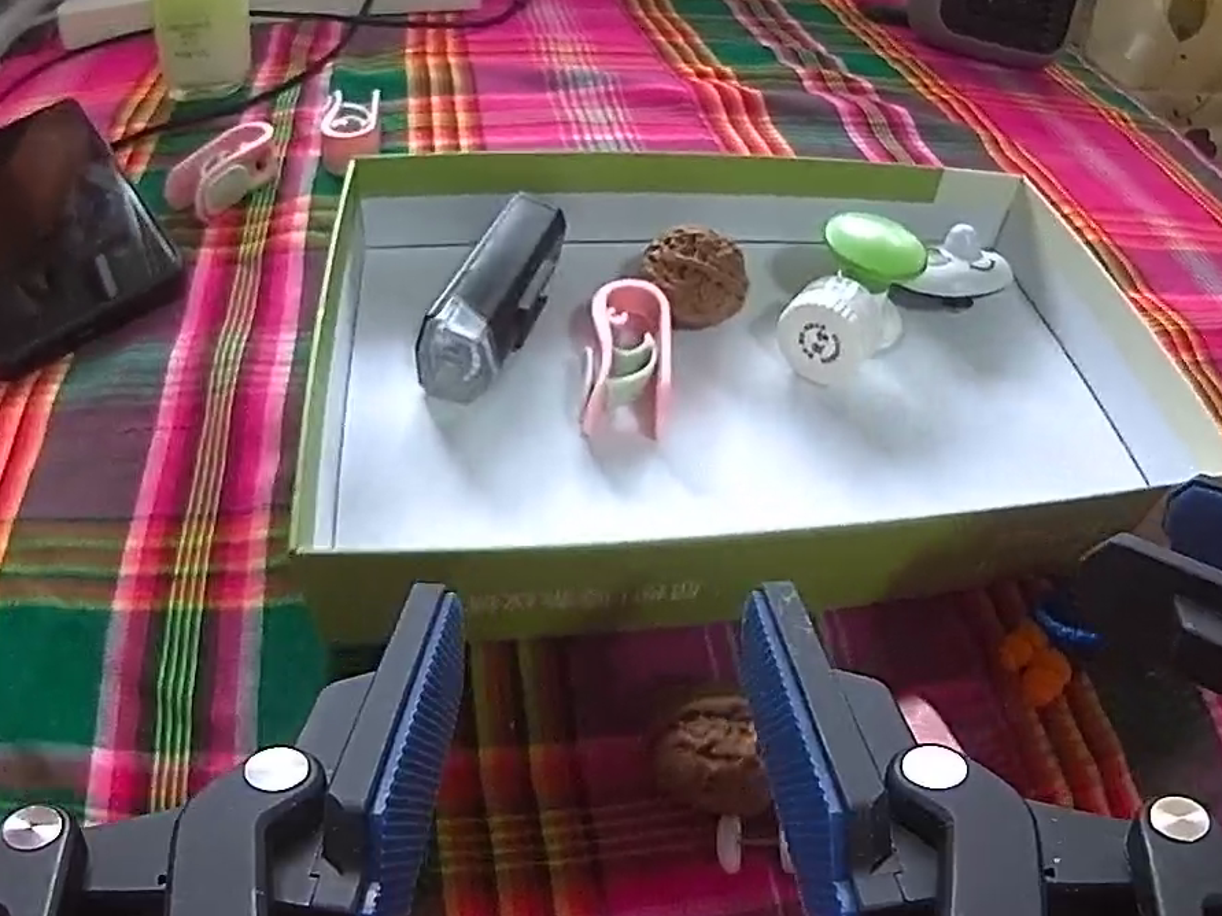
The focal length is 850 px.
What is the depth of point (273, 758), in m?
0.077
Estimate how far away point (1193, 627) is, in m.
0.105
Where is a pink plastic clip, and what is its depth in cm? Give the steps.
Position in the image: (627, 359)
Edge pixels: (587, 355), (671, 362)
Apparent span = sqrt((671 - 587)**2 + (362 - 355)**2) = 84 px
Real span ~ 2.3 cm
Depth = focal length * real span / apparent span = 850 * 2.3 / 84 = 23.3 cm
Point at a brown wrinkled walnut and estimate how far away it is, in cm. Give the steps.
Position in the image: (696, 268)
Edge pixels: (668, 230), (728, 317)
Apparent span = sqrt((728 - 668)**2 + (317 - 230)**2) = 106 px
Real span ~ 3.1 cm
Depth = focal length * real span / apparent span = 850 * 3.1 / 106 = 24.9 cm
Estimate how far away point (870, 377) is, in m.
0.247
